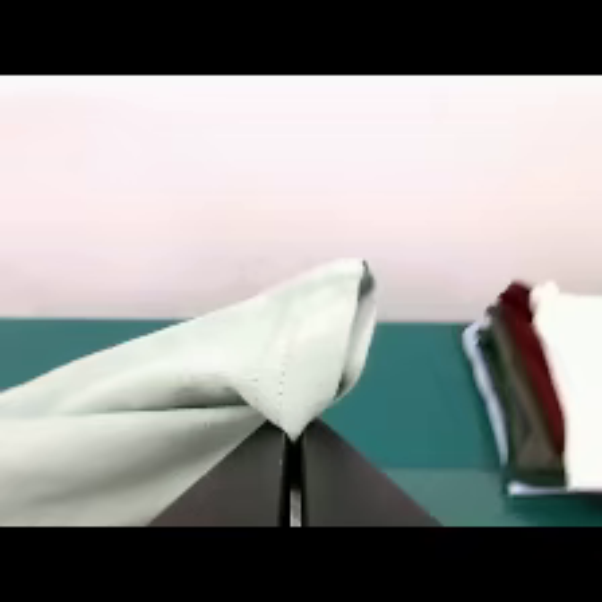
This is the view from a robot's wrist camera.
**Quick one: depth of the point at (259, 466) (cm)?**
12.7 centimetres.

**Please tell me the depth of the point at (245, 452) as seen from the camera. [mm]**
136 millimetres.

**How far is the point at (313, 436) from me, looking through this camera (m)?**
0.145 metres.

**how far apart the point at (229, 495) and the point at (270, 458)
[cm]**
2.0 centimetres.

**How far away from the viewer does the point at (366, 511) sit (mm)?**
107 millimetres.

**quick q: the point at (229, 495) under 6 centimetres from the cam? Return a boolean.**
False

